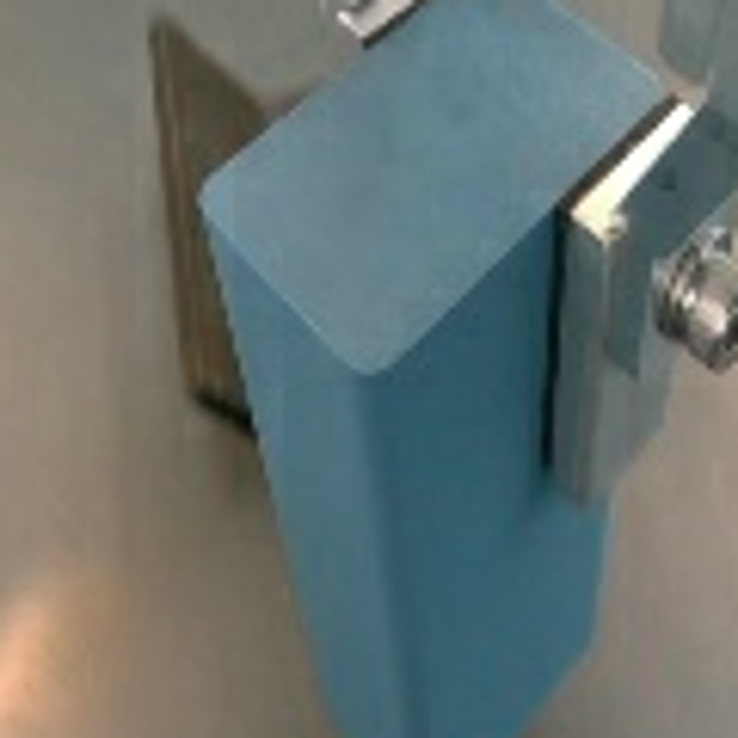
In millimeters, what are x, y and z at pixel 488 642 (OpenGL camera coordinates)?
(21, -36, -165)

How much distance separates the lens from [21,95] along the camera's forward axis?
36.4cm

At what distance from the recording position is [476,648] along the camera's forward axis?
16.3cm

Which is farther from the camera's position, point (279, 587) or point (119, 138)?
point (119, 138)

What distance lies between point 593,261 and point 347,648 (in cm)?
7.2

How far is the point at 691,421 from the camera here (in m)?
0.259

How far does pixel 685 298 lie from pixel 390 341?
3.9 centimetres

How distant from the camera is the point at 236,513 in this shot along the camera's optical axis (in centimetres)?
26.0

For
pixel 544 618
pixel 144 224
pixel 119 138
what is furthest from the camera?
pixel 119 138

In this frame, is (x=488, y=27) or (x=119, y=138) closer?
(x=488, y=27)

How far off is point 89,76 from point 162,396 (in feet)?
0.405

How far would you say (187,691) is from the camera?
0.234 metres

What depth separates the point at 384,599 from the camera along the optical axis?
0.463ft

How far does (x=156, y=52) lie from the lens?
0.305 m

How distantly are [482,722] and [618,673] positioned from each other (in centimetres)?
5.9

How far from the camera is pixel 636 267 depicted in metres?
0.121

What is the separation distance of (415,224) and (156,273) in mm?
198

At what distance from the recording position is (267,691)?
23.2cm

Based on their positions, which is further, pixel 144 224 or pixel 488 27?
pixel 144 224

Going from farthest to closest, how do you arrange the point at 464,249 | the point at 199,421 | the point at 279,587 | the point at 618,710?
1. the point at 199,421
2. the point at 279,587
3. the point at 618,710
4. the point at 464,249

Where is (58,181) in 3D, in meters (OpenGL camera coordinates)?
(-0.102, 0.045, -0.338)

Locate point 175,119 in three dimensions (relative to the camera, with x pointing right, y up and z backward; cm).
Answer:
(-5.4, 5.2, -28.7)

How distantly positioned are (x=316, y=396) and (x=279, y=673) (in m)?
0.120
